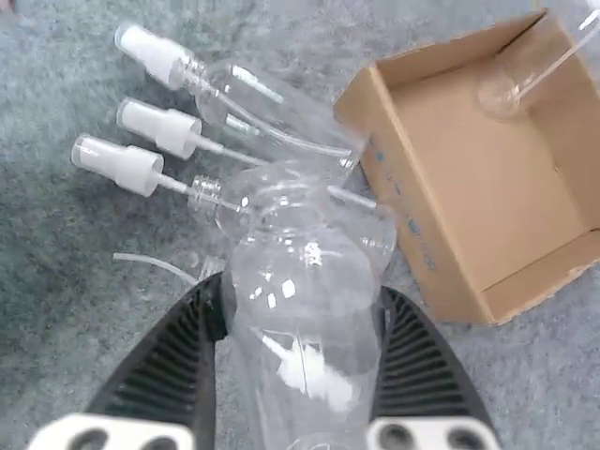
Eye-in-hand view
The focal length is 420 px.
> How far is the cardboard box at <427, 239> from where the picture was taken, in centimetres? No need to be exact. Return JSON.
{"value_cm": 24}
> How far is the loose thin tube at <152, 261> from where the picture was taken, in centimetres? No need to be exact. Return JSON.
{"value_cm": 24}
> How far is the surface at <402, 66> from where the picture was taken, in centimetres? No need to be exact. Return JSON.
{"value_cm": 27}
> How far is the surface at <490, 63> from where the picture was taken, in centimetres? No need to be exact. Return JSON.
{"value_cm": 34}
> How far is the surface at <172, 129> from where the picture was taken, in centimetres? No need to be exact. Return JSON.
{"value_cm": 25}
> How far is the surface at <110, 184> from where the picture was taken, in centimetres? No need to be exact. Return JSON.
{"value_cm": 24}
